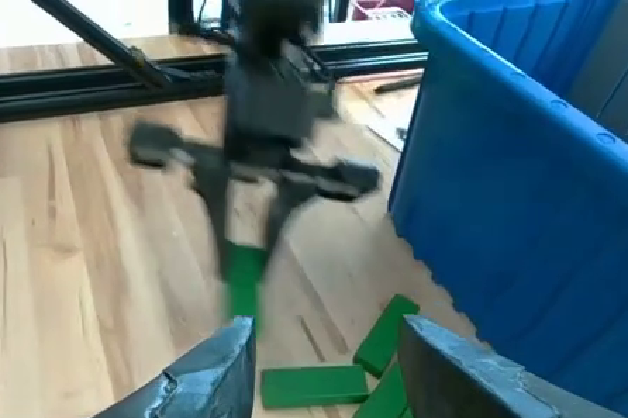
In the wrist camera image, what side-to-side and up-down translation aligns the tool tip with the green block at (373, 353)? Right: 2.2 inches, down: 5.4 inches.
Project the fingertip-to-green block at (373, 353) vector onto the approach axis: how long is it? 8.1 inches.
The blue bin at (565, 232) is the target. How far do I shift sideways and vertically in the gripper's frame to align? Right: 5.7 inches, down: 0.9 inches.
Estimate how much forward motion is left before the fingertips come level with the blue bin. 5.8 inches.
